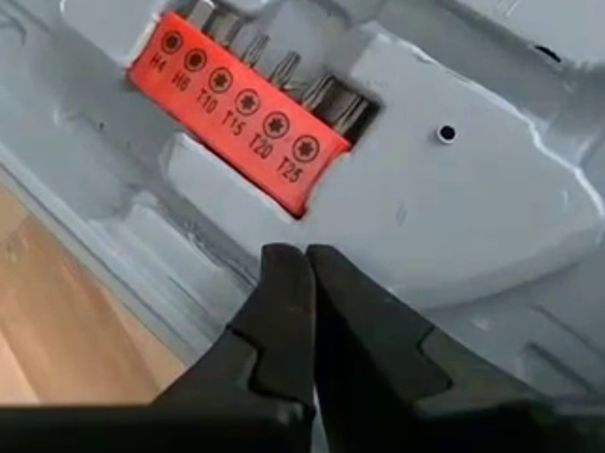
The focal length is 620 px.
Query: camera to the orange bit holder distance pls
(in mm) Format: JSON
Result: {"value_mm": 124}
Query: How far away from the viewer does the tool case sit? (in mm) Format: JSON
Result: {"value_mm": 116}
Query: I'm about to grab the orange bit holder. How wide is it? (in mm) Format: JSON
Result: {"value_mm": 18}
